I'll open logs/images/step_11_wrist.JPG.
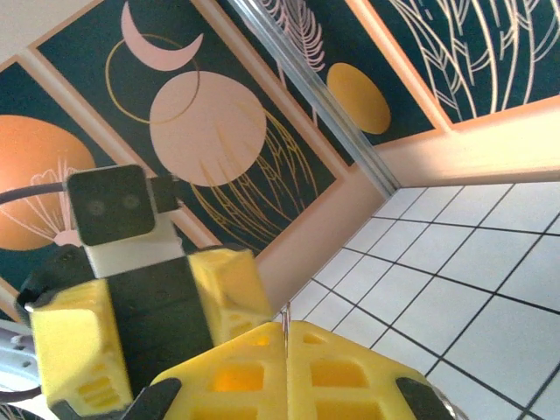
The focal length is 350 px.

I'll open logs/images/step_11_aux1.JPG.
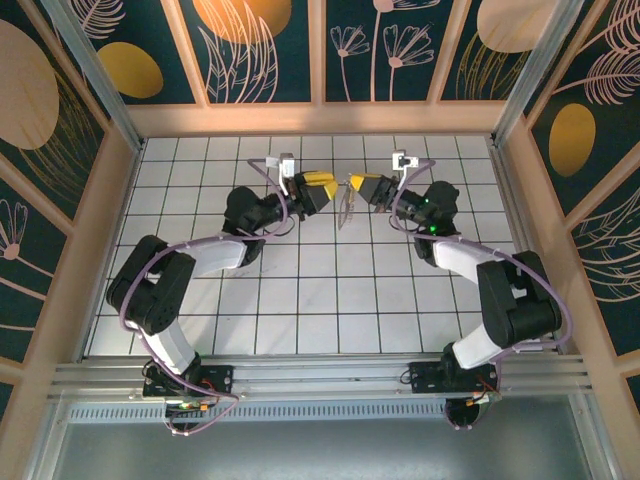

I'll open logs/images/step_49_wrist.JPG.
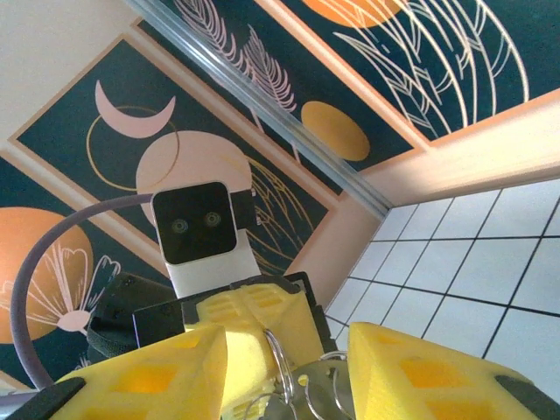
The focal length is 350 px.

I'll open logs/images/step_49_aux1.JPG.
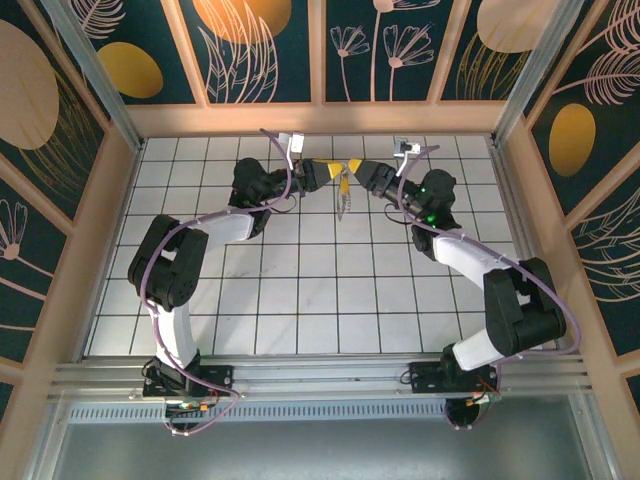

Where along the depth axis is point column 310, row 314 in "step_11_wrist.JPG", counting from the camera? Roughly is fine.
66 centimeters
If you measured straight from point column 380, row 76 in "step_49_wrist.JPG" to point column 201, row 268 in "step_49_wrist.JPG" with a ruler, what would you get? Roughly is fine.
48 centimeters
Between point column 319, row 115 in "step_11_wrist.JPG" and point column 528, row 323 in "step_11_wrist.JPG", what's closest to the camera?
point column 528, row 323 in "step_11_wrist.JPG"
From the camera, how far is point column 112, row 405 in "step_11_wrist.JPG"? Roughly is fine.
13 centimeters
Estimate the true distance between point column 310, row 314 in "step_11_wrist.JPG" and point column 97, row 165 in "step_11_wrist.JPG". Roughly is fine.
52 centimeters
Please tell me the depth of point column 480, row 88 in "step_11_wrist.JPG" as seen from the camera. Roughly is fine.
49 centimeters
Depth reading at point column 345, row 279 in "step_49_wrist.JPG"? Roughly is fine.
81 centimeters
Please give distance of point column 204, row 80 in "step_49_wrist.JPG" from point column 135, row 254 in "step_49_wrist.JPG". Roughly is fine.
42 centimeters
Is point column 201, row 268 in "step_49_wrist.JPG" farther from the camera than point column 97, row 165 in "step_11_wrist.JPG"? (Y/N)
N
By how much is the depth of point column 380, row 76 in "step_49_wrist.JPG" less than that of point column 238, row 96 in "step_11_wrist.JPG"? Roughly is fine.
23 centimeters
